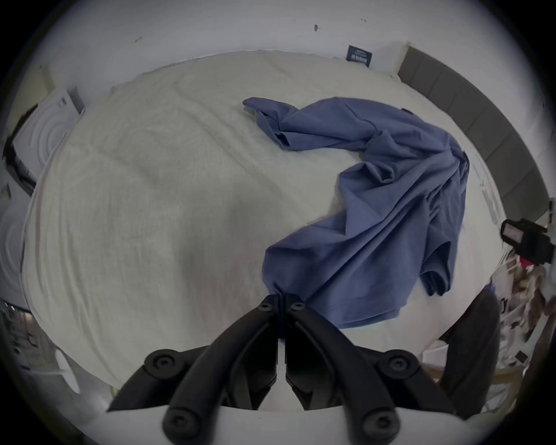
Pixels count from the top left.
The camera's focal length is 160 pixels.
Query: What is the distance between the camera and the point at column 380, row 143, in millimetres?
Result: Around 185 millimetres.
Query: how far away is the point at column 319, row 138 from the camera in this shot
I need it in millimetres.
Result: Close to 194 millimetres.
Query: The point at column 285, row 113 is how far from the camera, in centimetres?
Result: About 19.3 centimetres from the camera.
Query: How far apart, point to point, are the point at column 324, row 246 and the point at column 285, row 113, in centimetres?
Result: About 18.1 centimetres, straight-line.
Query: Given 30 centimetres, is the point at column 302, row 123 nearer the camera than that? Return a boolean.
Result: true
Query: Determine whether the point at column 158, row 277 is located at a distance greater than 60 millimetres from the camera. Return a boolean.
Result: true
